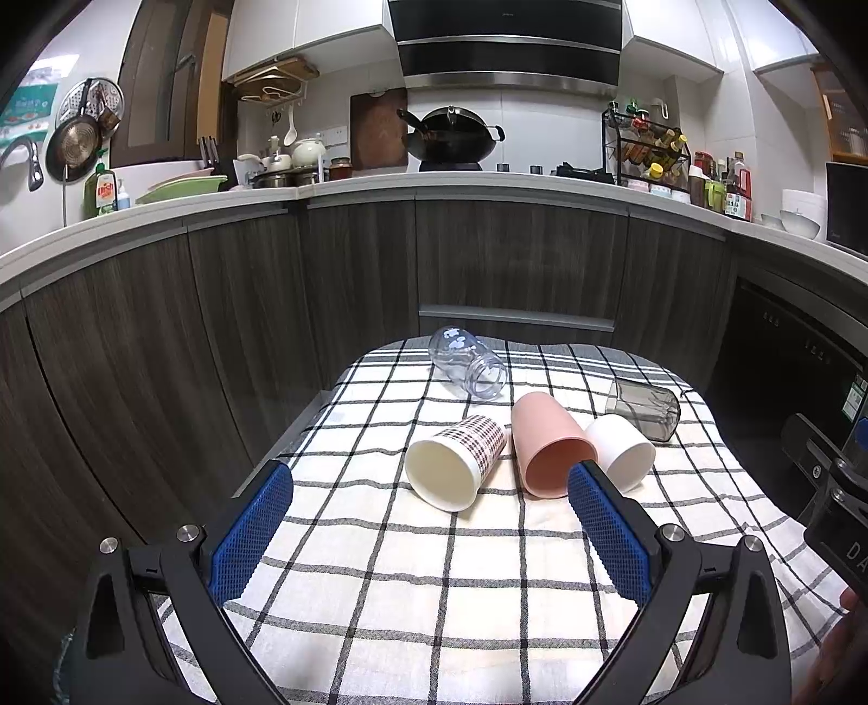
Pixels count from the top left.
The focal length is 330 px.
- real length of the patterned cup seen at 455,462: 3.8 inches
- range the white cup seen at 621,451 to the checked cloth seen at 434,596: 7.8 inches
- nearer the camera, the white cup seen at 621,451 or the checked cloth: the checked cloth
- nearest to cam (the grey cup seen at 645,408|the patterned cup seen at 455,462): the patterned cup
